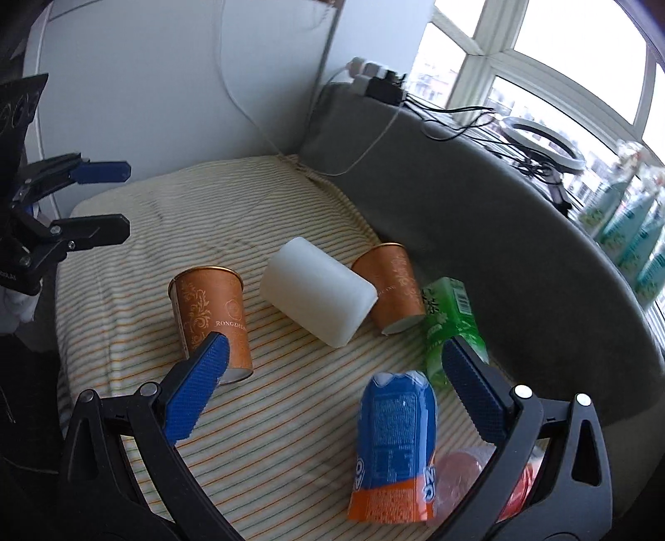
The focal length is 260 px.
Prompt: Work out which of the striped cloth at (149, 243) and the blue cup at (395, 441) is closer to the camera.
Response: The blue cup.

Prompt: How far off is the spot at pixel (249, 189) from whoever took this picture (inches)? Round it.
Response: 16 inches.

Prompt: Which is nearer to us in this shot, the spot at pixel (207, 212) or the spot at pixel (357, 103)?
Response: The spot at pixel (207, 212).

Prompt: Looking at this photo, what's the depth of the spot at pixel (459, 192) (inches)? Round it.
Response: 12 inches.

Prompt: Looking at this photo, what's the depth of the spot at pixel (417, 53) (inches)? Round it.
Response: 21 inches.

